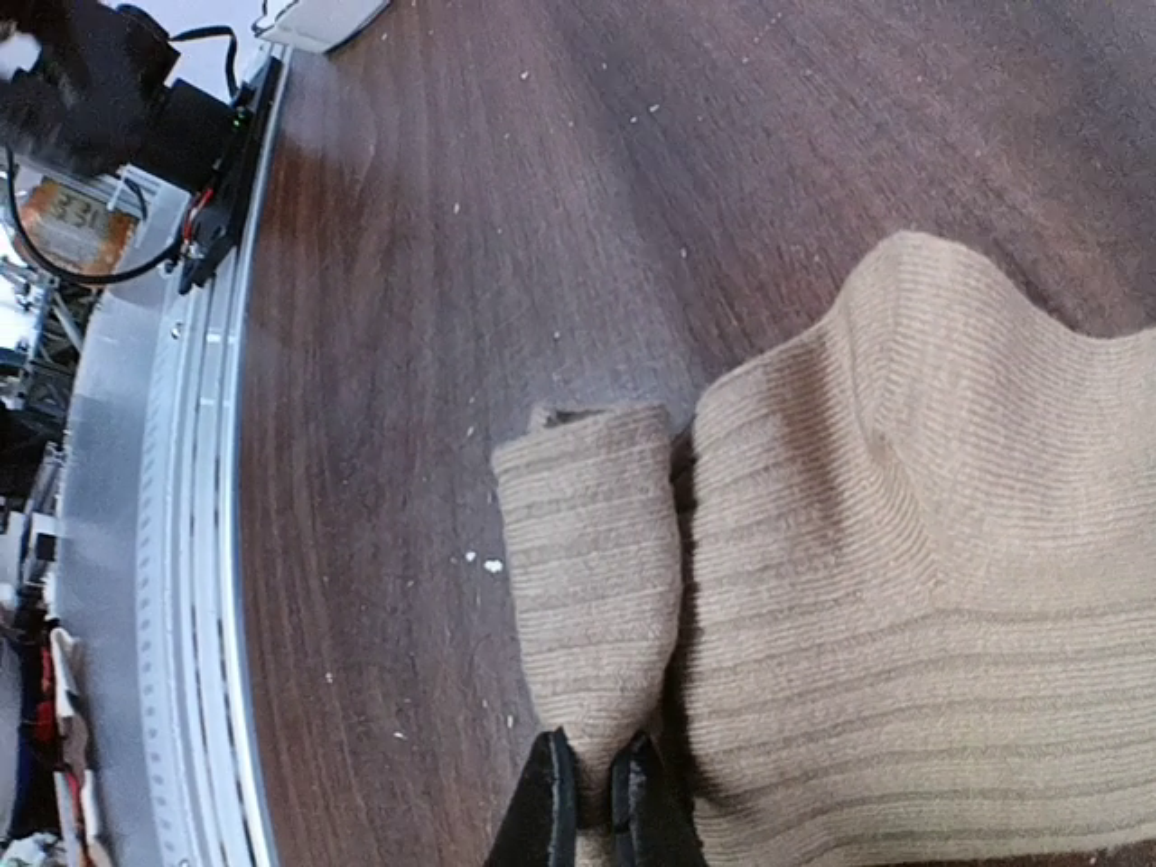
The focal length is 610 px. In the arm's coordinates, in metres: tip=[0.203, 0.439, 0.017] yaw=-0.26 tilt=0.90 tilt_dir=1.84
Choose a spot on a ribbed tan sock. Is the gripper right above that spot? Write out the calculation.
Ribbed tan sock: pixel (916, 669)
Where the gripper would land: (622, 749)
Offset right in the picture ≈ 0.051 m
Offset up in the picture ≈ 0.013 m
Picture right, in the arm's axes = (cos(yaw), sin(yaw)) = (cos(-0.26), sin(-0.26)) = (0.966, -0.257)
Picture up, in the arm's axes = (-sin(yaw), cos(yaw)) = (0.257, 0.966)
Move = offset right × picture right + offset up × picture up = 0.051 × (0.966, -0.257) + 0.013 × (0.257, 0.966) = (0.053, -0.001) m
Target = tip + move = (0.203, 0.439) + (0.053, -0.001) = (0.256, 0.438) m
Length of the move = √(0.053² + (-0.001)²) = 0.053 m
Lined up (within 0.02 m)? 0.053 ≥ 0.02, so no
